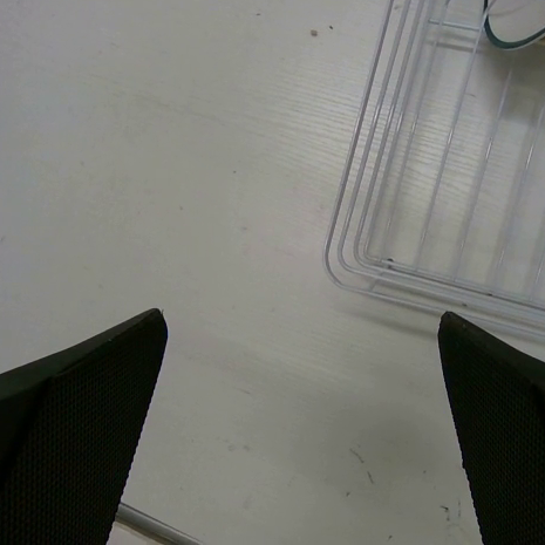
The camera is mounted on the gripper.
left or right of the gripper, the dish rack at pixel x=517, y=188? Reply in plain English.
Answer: The lateral correction needed for the dish rack at pixel x=517, y=188 is to the right.
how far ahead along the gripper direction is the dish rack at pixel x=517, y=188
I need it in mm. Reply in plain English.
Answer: Looking down the gripper's axis, the fingertips are behind the dish rack at pixel x=517, y=188 by 205 mm.
